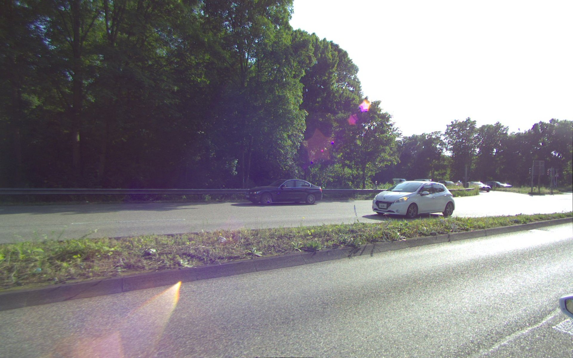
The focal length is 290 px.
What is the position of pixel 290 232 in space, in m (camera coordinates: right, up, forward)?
(0.05, -1.09, 6.47)

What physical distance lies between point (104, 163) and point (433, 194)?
1992 centimetres

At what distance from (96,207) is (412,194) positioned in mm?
12716

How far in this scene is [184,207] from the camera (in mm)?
12291

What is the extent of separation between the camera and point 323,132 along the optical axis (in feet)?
114

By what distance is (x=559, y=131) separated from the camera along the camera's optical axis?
203ft

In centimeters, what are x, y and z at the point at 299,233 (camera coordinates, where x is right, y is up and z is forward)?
(24, -112, 657)

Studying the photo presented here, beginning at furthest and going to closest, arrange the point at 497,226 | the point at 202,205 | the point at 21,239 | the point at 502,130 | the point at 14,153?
the point at 502,130 → the point at 14,153 → the point at 202,205 → the point at 497,226 → the point at 21,239

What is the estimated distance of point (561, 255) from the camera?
6.16m

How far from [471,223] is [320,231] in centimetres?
577

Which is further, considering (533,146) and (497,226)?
(533,146)

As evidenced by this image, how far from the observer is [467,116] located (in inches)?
2724

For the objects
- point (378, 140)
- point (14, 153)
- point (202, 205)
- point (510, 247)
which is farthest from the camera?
point (378, 140)

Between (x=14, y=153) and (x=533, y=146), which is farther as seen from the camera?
(x=533, y=146)

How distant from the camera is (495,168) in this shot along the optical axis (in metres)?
70.7

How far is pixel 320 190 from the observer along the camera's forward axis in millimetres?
17673

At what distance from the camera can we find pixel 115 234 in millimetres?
6485

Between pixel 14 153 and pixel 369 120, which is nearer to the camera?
pixel 14 153

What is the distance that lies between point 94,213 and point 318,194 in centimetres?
1122

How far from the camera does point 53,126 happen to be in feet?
131

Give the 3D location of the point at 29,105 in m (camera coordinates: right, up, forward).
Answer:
(-13.89, 3.88, 15.73)

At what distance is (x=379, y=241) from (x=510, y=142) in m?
73.7

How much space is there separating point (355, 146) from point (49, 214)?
2290 cm
